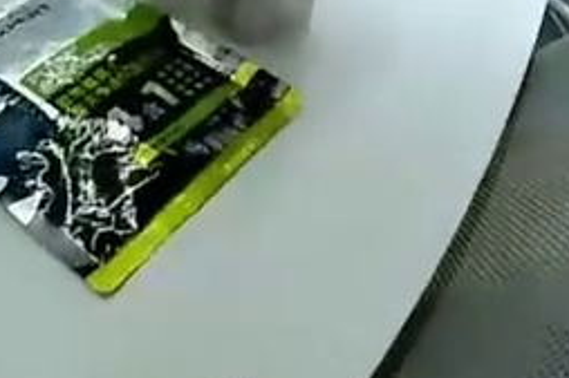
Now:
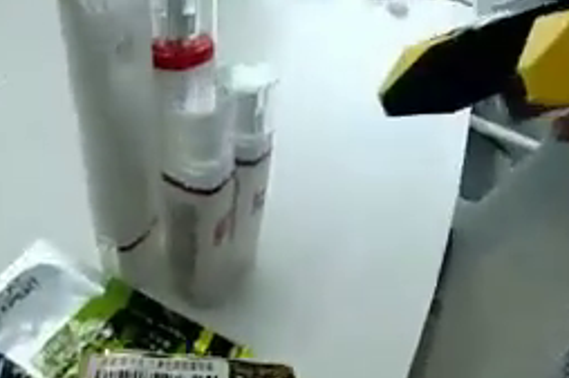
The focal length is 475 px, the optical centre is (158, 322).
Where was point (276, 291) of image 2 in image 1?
[333, 47]
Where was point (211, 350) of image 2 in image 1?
[251, 86]
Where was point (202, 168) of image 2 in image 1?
out of view
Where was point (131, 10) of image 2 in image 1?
out of view
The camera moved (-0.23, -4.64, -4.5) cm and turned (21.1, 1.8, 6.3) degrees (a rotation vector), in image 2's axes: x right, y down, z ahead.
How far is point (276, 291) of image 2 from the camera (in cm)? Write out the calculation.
In image 1: (333, 47)
Lens distortion: too large to triangulate
Estimated depth ≈ 27.9 cm
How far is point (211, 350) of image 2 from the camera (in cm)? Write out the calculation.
In image 1: (251, 86)
Lens distortion: too large to triangulate
Estimated depth ≈ 25.2 cm
